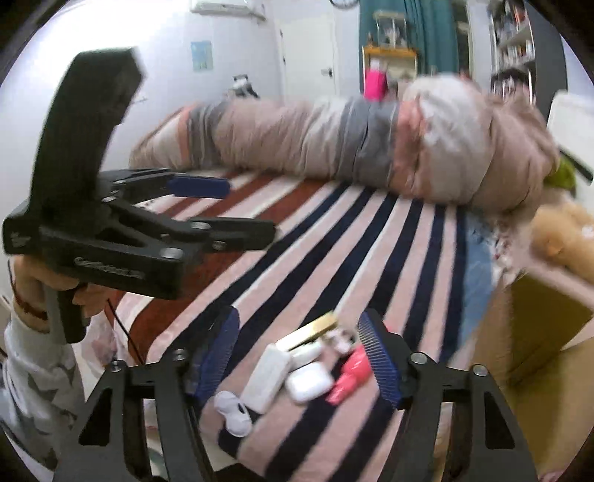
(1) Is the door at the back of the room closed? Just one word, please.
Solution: Yes
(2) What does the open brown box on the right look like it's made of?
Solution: It looks like it's made of cardboard.
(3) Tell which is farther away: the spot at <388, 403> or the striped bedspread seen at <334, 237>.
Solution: striped bedspread seen at <334, 237>
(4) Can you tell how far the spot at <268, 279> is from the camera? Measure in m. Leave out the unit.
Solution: 0.378
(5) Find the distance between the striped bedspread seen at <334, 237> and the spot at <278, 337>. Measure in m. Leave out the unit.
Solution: 0.237
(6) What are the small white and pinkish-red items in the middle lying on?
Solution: the striped bed sheet
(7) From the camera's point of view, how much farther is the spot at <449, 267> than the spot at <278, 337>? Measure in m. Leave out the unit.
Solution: 0.069
